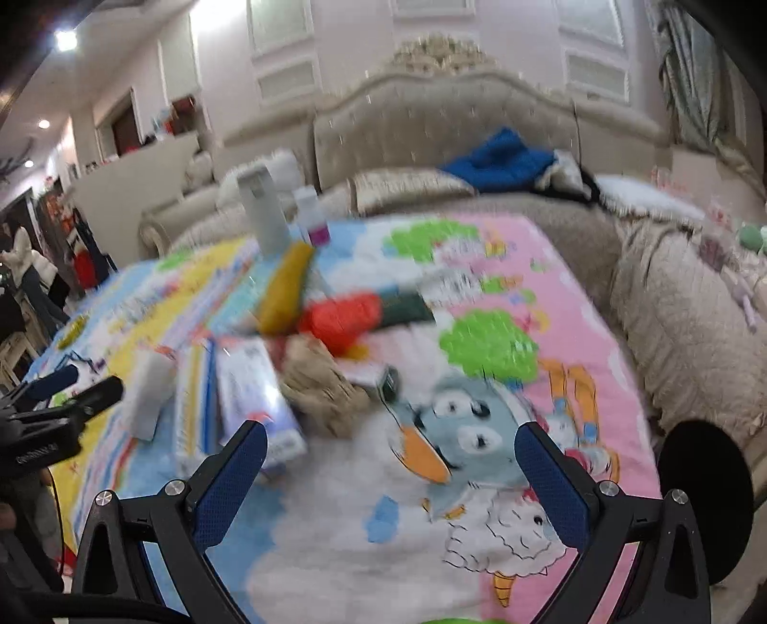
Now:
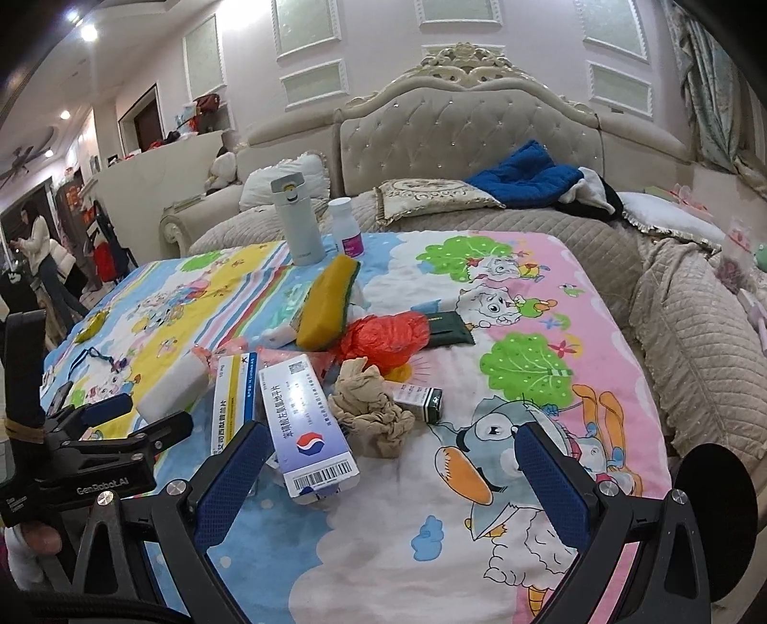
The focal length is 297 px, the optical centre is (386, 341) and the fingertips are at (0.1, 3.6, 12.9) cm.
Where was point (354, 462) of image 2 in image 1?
[302, 441]
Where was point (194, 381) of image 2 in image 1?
[162, 375]
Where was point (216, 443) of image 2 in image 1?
[179, 431]
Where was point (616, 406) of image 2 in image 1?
[588, 380]
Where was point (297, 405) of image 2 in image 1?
[251, 388]
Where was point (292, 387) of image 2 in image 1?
[247, 371]
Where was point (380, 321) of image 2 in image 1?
[335, 303]
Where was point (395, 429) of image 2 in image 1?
[346, 408]
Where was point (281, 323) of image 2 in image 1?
[245, 313]
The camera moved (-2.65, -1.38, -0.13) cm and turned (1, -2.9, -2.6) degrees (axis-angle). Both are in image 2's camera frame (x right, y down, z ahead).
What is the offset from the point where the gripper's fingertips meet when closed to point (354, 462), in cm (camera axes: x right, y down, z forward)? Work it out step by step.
Match in image 1: (302, 441)
Lens distortion: too large to triangulate
Depth by eye ≈ 16.7 cm
Right of the camera ≈ -1.9 cm
Down from the camera ≈ 7.3 cm
Offset = (right, down, depth) − fingertips = (-1.9, 7.3, 16.7) − (0.1, 3.6, 12.9) = (-2.0, 3.7, 3.8) cm
If I closed now, would that point be between the fingertips? no
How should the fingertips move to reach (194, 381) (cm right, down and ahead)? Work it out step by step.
Match in image 1: (162, 375)
Lens distortion: too large to triangulate
Depth by eye ≈ 24.6 cm
Right of the camera ≈ -18.9 cm
Down from the camera ≈ 3.9 cm
Offset = (right, down, depth) − fingertips = (-18.9, 3.9, 24.6) − (0.1, 3.6, 12.9) = (-19.0, 0.3, 11.7) cm
If I closed now, would that point be between the fingertips? no
